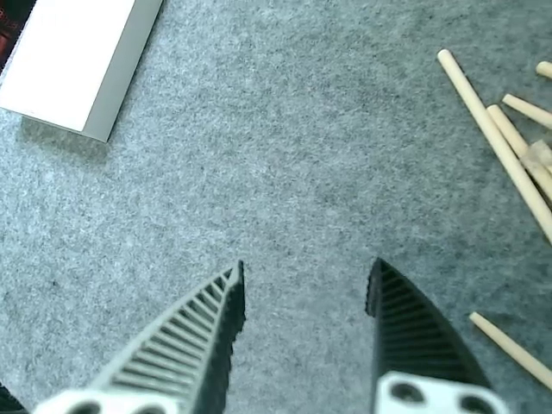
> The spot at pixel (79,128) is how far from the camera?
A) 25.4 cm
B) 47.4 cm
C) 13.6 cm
A) 25.4 cm
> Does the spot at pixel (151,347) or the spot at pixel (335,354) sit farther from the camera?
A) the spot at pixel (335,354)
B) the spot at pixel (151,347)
A) the spot at pixel (335,354)
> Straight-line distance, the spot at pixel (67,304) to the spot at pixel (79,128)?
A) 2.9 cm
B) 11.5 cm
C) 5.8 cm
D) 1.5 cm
B) 11.5 cm
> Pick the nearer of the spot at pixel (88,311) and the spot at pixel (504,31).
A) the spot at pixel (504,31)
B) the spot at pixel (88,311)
A) the spot at pixel (504,31)
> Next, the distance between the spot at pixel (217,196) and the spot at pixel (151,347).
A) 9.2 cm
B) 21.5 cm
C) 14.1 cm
C) 14.1 cm
